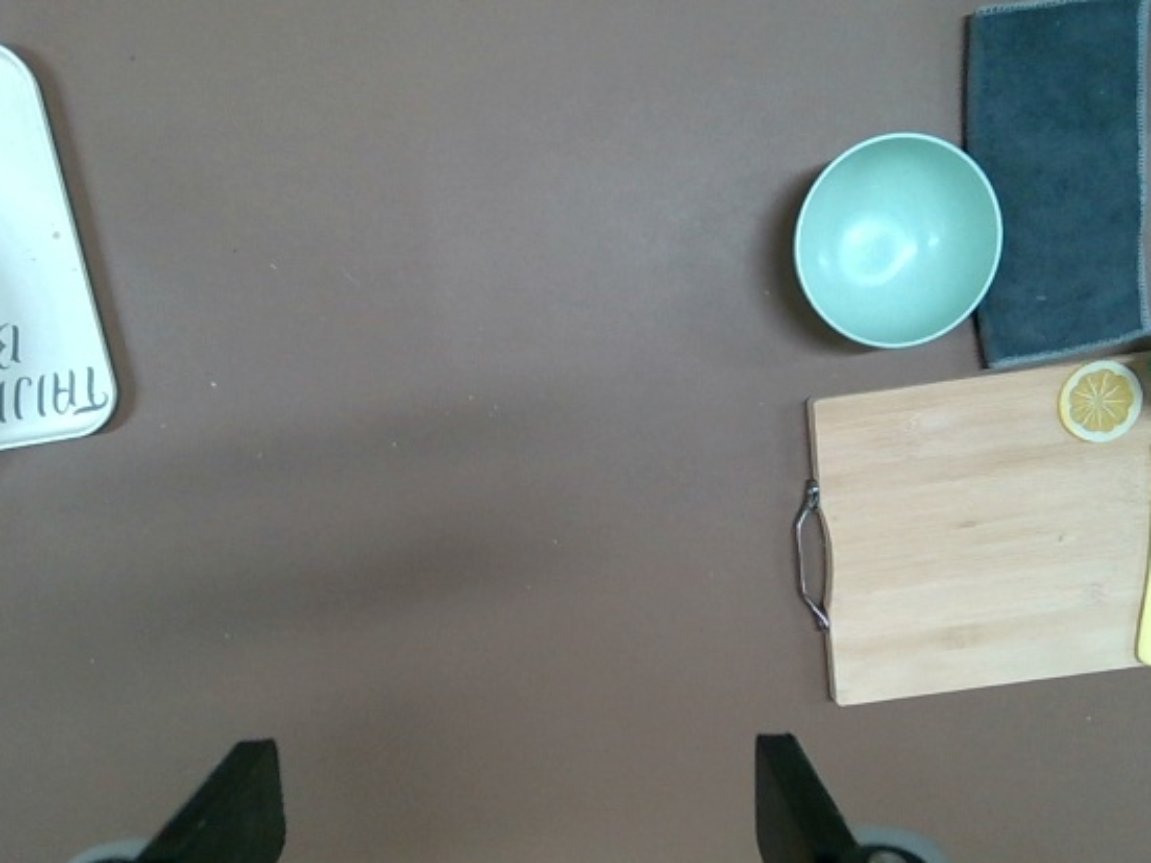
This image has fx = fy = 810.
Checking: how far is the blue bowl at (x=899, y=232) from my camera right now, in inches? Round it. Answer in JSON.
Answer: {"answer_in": 22}
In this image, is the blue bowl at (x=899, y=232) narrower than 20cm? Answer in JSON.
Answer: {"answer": true}
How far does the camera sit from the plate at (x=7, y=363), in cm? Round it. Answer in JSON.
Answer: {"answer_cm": 57}
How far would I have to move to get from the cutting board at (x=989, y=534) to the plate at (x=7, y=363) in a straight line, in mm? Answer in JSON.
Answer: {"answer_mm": 719}
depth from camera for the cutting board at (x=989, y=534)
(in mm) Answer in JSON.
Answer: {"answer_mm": 590}
